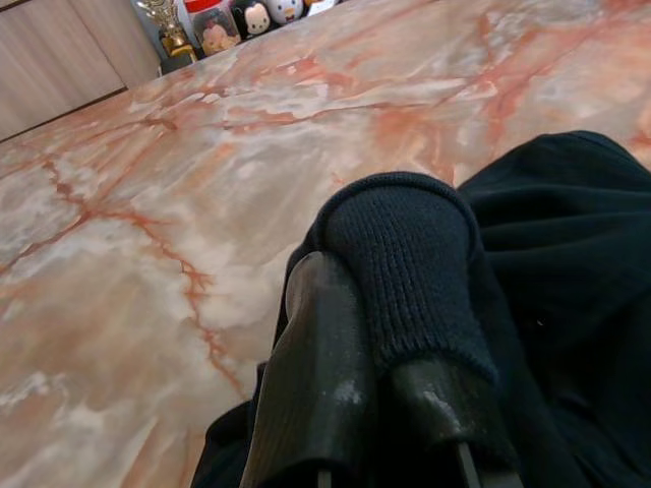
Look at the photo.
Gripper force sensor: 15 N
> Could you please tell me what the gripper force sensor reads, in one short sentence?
The gripper force sensor reads 15 N.
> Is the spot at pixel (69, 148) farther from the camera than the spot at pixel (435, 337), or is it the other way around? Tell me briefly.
It would be the spot at pixel (69, 148).
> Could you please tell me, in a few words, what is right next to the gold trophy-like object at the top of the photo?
A clear jar with a red lid
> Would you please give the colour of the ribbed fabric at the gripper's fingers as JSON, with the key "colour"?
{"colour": "navy"}
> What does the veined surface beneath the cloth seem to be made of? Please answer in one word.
Marble
